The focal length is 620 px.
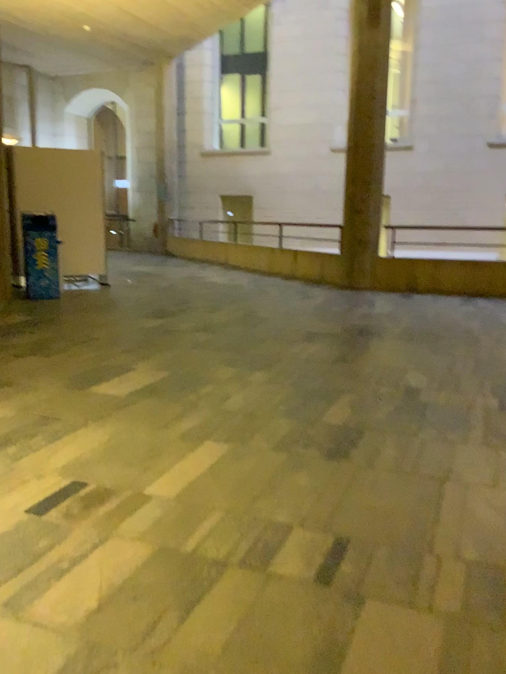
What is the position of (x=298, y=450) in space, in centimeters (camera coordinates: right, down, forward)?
(21, 51, 282)

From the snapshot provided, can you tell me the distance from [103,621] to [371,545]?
877 millimetres

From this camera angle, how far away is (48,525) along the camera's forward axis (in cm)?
212

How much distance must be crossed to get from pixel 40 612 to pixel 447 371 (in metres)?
3.17

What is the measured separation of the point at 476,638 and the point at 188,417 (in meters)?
1.88

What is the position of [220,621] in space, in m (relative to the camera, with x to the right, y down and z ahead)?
(-0.09, 0.75, 1.65)

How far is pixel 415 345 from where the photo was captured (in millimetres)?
4925

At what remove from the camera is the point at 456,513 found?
225 cm

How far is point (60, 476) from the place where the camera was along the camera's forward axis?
2.50 meters

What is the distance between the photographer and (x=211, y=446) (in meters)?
2.82

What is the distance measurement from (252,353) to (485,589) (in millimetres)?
2941

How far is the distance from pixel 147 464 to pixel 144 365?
1.71m

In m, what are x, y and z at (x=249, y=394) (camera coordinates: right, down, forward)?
(-0.02, 0.34, 3.63)

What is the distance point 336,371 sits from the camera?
4.14 metres

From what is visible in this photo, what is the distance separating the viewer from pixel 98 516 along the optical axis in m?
2.17

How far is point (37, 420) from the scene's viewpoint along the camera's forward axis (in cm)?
316

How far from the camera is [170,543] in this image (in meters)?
2.02

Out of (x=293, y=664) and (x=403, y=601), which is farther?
(x=403, y=601)

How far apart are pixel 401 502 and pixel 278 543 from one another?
553 mm
